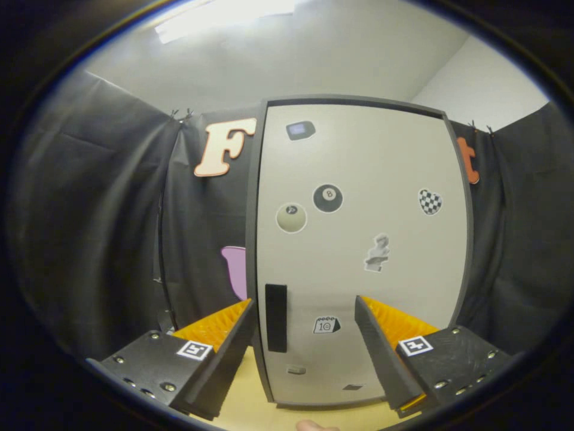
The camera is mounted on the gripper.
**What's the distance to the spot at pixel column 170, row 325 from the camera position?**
The estimated depth of the spot at pixel column 170, row 325 from the camera is 0.674 m.

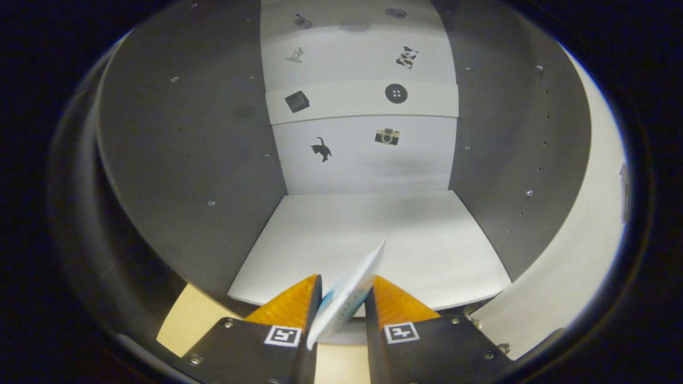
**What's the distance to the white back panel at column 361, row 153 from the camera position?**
The estimated depth of the white back panel at column 361, row 153 from the camera is 0.350 m.

